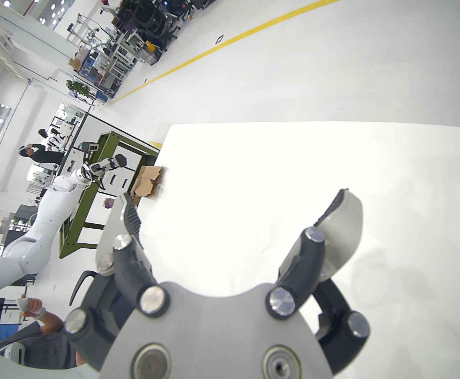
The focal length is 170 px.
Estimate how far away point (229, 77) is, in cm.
180.7
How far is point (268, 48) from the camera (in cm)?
154.6
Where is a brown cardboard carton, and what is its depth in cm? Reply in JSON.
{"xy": [146, 183], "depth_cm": 74.5}
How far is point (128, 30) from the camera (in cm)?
317.0
